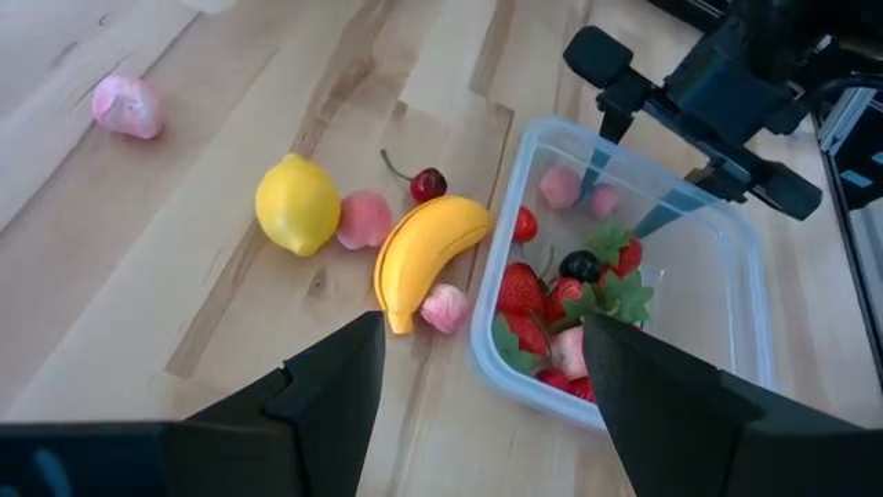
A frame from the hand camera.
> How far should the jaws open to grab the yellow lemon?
46 mm
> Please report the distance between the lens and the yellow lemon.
226 mm
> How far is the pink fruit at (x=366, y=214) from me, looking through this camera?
249 mm
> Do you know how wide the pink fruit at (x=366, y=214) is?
29 mm
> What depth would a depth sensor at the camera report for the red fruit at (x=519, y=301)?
257 mm
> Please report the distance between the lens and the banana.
260 mm
